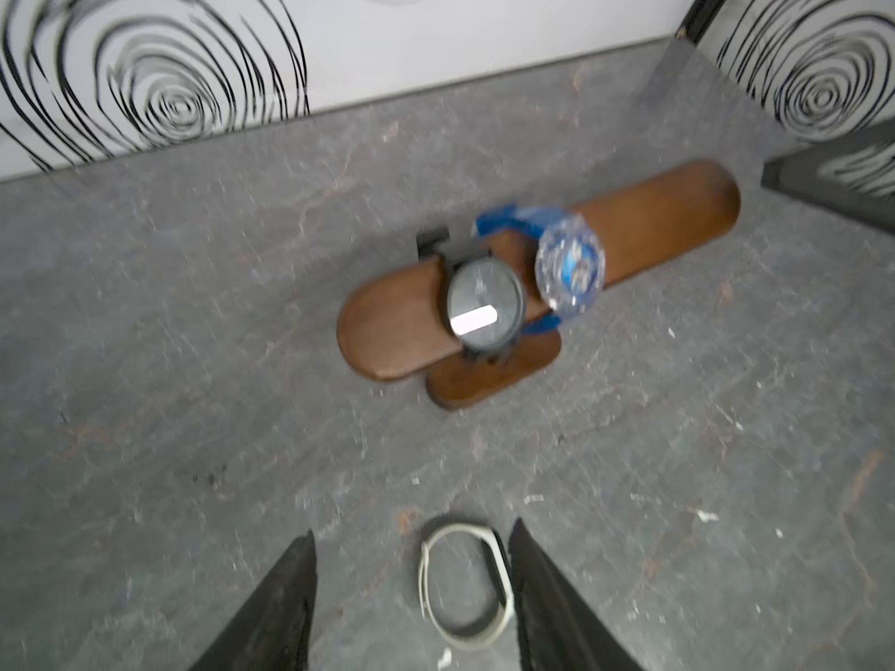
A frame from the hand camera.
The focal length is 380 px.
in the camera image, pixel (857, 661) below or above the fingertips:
Below
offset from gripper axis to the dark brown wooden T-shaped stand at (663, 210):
Right 14.0 cm; up 5.4 cm
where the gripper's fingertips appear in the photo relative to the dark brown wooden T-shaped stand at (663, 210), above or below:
Below
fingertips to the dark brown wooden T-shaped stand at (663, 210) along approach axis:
15.4 cm
